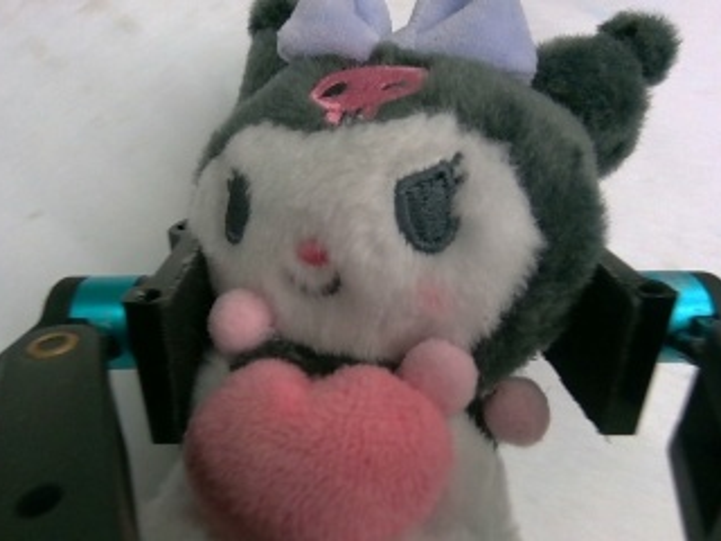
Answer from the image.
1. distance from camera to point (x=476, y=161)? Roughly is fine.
That's 8 centimeters.
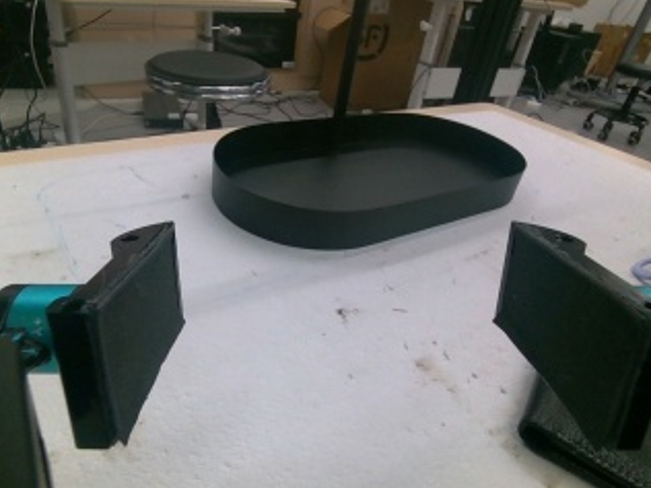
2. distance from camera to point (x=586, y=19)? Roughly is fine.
That's 389 centimeters.
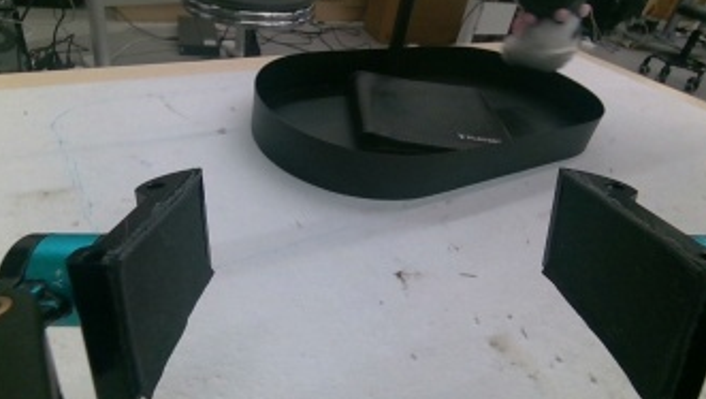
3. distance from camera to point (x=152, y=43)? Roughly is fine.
That's 190 centimeters.
